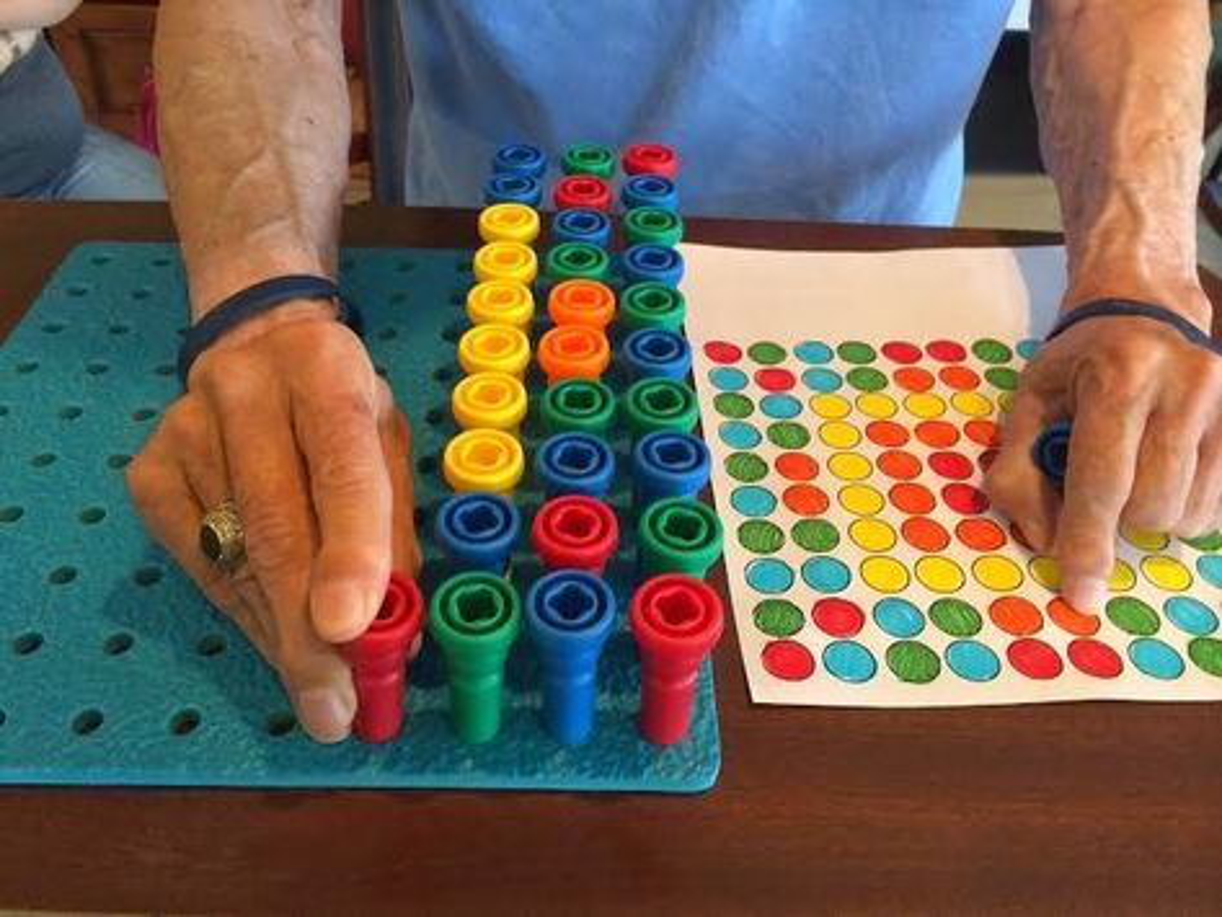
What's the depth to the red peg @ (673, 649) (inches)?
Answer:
Close to 18 in.
